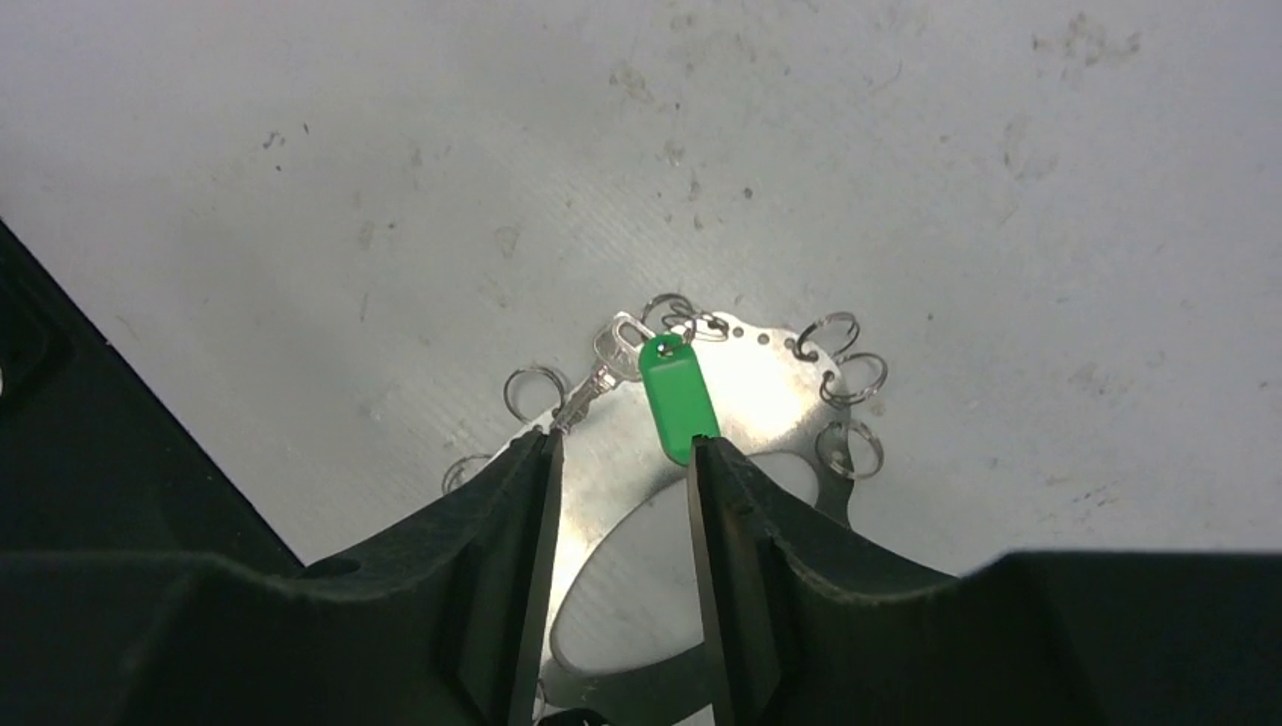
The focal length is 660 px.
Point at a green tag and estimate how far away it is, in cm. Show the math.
Position in the image: (679, 397)
Opposite edges: (651, 406), (707, 389)
Span in the image = √((707 − 651)² + (406 − 389)²) = 59 px
Actual span ≈ 2.2 cm
Distance from the camera = focal length × actual span ÷ span in the image = 660 × 2.2 ÷ 59 = 24.6 cm
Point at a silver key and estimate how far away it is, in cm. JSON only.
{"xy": [616, 369], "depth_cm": 24.9}
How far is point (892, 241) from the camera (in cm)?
24.4
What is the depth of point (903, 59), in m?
0.25
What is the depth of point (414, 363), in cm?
25.8
